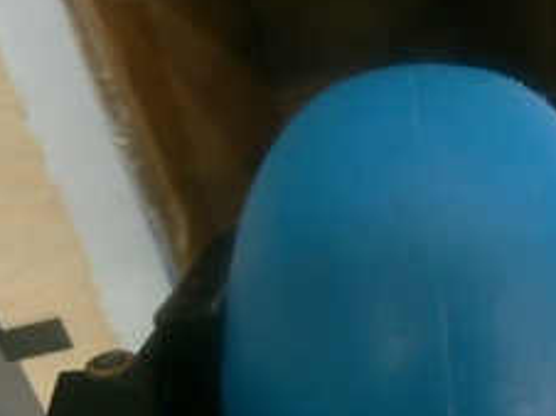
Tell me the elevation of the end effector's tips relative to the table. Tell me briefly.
The fingertips are 17.0 cm off the table.
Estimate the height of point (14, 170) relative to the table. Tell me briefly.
Point (14, 170) is 0.0 cm above the table.
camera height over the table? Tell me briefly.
The lens's height over the table is 27.5 cm.
